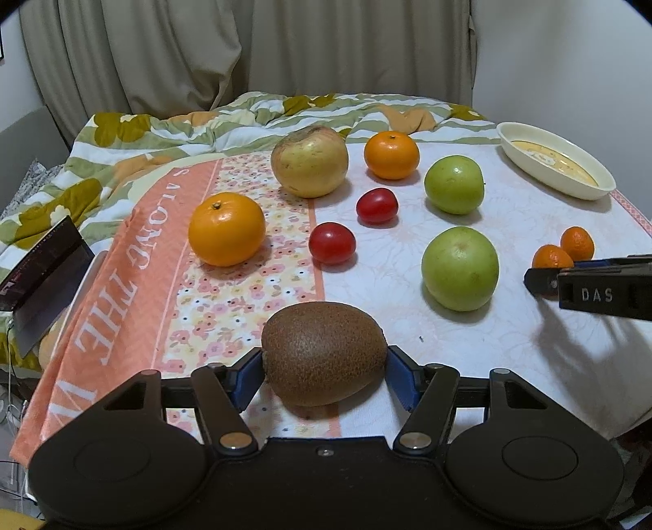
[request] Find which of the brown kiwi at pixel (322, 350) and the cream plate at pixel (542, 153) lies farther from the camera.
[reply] The cream plate is further.
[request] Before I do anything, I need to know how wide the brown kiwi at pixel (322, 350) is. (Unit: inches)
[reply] It's about 2.3 inches across.
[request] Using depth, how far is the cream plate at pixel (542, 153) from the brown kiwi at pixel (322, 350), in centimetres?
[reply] Straight line: 47.3 centimetres.
